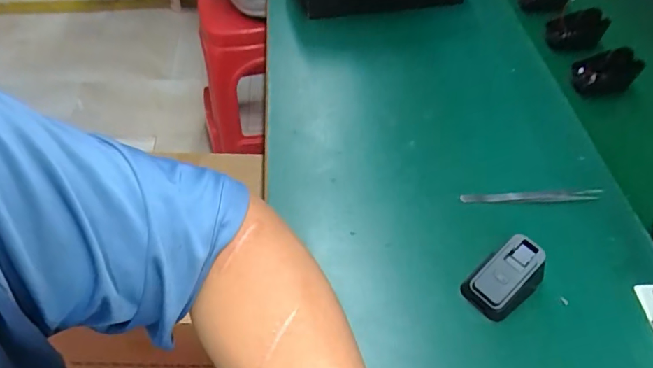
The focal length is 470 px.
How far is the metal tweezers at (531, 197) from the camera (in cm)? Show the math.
Edge pixels: (459, 200), (599, 194)
Actual size across the view ~ 13.6 cm
Size in the image = sqrt((599 - 459)**2 + (200 - 194)**2) = 140 px
Distance from the camera = focal length * actual size / size in the image = 470 * 13.6 / 140 = 45.7 cm
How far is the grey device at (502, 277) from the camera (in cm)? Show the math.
Edge pixels: (539, 246), (476, 309)
Actual size across the view ~ 7.4 cm
Size in the image = sqrt((539 - 476)**2 + (309 - 246)**2) = 89 px
Distance from the camera = focal length * actual size / size in the image = 470 * 7.4 / 89 = 39.1 cm
